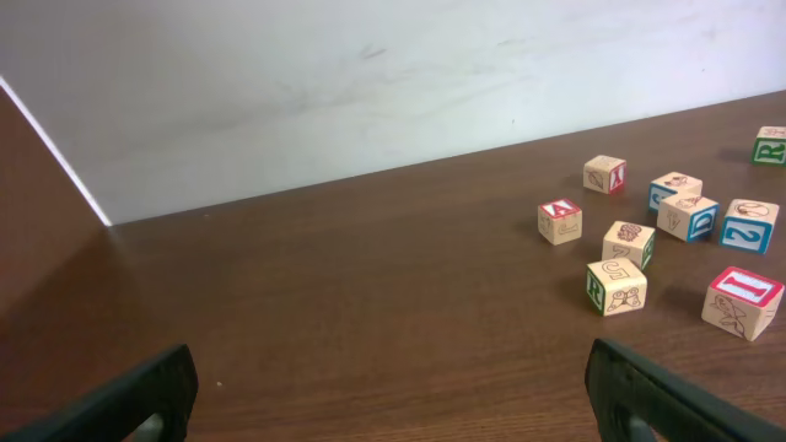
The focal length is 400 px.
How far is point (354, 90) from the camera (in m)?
0.580
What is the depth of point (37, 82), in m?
0.581
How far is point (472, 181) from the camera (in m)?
0.540
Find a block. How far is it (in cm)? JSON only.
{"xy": [743, 295], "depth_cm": 25.5}
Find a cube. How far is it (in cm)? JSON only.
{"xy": [615, 276], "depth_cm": 29.2}
